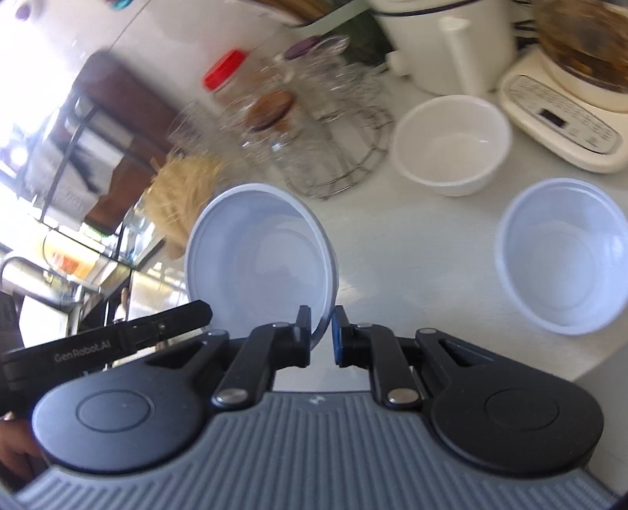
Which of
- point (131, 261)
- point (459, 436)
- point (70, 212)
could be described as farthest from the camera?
point (131, 261)

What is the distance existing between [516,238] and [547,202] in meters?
0.04

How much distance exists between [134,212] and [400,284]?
0.61m

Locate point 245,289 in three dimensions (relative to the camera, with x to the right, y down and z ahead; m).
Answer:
(-0.051, 0.034, 0.197)

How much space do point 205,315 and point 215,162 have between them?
0.27 m

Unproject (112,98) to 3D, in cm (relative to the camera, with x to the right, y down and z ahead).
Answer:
(-38.0, -26.4, 39.1)

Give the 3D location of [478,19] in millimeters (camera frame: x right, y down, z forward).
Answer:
(163, -225, 195)

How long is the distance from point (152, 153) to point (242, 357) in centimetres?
54.1

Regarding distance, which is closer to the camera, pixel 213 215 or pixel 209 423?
pixel 209 423

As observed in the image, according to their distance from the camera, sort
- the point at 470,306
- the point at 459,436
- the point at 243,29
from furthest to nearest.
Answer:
the point at 243,29, the point at 470,306, the point at 459,436

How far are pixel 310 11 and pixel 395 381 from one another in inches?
17.34

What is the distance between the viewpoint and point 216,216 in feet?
0.60

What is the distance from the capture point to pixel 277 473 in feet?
0.11

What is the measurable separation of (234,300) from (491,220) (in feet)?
0.75

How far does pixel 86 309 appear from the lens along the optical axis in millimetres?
861

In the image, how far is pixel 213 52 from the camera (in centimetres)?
41.9

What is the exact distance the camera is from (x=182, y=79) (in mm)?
445

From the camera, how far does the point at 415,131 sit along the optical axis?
0.917 feet

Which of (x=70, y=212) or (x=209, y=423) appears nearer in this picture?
(x=209, y=423)

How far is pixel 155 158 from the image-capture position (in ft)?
1.60

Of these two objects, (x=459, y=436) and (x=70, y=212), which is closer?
(x=459, y=436)

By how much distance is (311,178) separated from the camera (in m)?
0.38

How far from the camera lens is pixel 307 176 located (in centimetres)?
38.1
